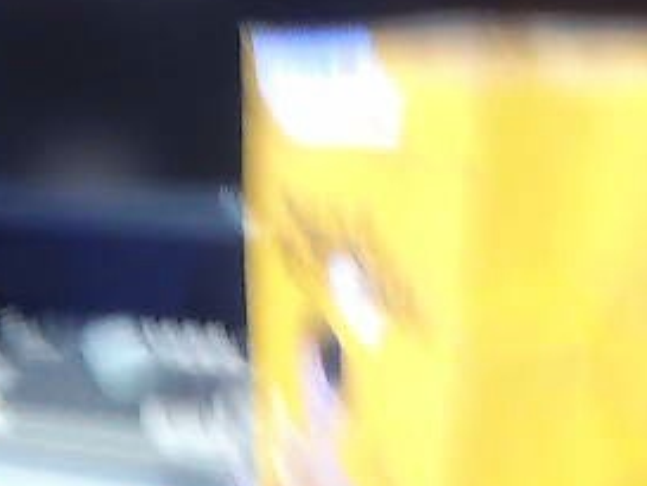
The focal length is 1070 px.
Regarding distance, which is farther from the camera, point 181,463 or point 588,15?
point 181,463

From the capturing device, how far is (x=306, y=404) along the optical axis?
0.402 meters

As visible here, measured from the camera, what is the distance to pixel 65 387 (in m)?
0.747

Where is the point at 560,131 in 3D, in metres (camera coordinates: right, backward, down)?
(0.065, -0.308, -0.030)

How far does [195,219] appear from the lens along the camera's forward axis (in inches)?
26.70

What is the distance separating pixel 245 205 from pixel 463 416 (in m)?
0.368

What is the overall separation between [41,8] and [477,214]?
45.9 cm

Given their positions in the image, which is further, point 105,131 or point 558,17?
point 105,131

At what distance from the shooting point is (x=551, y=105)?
1.002 ft

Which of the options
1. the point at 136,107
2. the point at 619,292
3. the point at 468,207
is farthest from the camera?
the point at 136,107

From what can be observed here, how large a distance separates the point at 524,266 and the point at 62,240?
0.598 m

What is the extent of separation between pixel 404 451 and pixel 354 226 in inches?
2.90

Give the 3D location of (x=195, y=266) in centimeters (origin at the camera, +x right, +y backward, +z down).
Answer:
(-10.1, -85.3, 1.8)

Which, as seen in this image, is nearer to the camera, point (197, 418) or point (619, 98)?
point (619, 98)

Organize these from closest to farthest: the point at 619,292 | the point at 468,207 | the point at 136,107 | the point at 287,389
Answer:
the point at 468,207 → the point at 619,292 → the point at 287,389 → the point at 136,107

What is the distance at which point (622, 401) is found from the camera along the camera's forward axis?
336mm

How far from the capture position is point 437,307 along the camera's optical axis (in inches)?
12.12

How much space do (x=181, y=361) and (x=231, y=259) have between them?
113mm

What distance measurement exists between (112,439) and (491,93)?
46.8 centimetres

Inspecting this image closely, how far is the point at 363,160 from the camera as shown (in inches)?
13.40

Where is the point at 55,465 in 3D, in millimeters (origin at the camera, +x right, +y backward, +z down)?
(-183, -716, 152)

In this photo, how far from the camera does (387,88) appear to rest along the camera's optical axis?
324 millimetres

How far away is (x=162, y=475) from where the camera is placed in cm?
69.4
